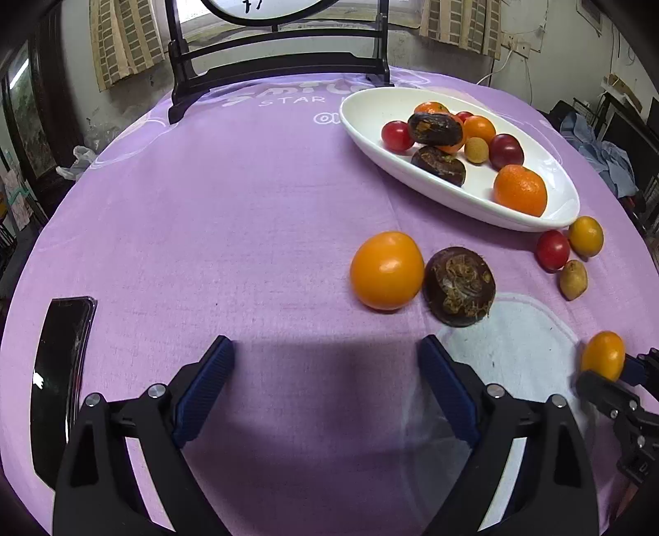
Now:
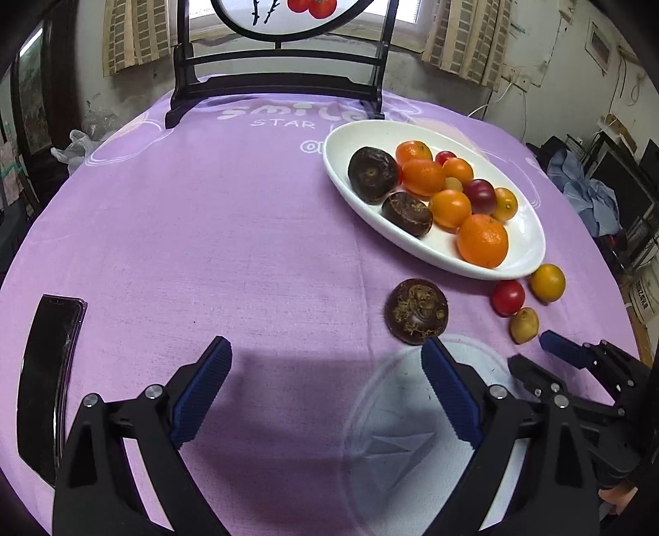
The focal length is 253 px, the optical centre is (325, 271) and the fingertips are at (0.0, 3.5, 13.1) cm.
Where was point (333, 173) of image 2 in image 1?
[356, 132]
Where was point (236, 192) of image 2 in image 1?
[251, 167]
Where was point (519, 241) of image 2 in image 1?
[553, 193]
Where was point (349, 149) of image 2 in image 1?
[366, 113]
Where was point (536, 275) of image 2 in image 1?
[573, 228]
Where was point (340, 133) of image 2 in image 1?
[354, 100]
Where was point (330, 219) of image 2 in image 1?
[358, 183]
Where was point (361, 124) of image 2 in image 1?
[374, 91]
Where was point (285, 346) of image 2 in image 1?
[326, 319]
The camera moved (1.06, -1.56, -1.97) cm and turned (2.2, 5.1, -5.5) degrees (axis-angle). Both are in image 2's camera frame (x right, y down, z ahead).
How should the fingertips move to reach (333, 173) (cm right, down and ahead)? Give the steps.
In image 1: (356, 132)
Lens distortion: too large to triangulate
Depth by eye ≈ 18.7 cm
Right of the camera ≈ 0.6 cm
Down from the camera ≈ -7.7 cm
Offset = (right, down, depth) - fingertips = (0.6, -7.7, 18.7) - (0.0, 3.5, 13.1) = (0.6, -11.2, 5.6) cm
Between the fingers? no
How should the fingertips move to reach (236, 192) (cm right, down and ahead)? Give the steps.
In image 1: (251, 167)
Lens distortion: too large to triangulate
Depth by eye ≈ 21.3 cm
Right of the camera ≈ -8.1 cm
Down from the camera ≈ -7.2 cm
Offset = (right, down, depth) - fingertips = (-8.1, -7.2, 21.3) - (0.0, 3.5, 13.1) = (-8.1, -10.7, 8.2) cm
Between the fingers? no
